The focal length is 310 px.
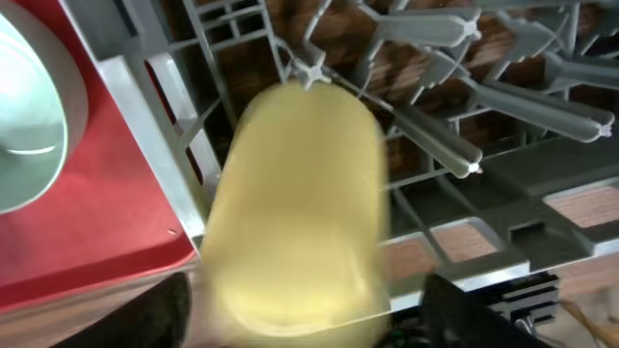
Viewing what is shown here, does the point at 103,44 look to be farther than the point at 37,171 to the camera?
No

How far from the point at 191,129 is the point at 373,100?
114mm

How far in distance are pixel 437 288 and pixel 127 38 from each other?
0.119 m

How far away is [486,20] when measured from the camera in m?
0.181

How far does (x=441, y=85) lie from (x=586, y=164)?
9.3 cm

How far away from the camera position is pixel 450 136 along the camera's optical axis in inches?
5.35

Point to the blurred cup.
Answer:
(294, 202)

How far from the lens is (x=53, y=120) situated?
0.615 feet

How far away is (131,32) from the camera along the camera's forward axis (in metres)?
0.101

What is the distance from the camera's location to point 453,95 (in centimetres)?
20.3

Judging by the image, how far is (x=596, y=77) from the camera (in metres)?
0.167

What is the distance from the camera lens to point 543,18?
169 millimetres

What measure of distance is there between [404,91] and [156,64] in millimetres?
145

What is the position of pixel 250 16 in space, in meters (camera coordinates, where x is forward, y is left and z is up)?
(0.165, 0.030, 0.083)

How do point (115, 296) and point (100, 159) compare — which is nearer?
point (100, 159)

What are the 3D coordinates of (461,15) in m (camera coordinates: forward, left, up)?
(0.100, -0.050, 0.050)

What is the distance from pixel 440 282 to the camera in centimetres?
8.5

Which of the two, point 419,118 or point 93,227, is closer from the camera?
point 419,118
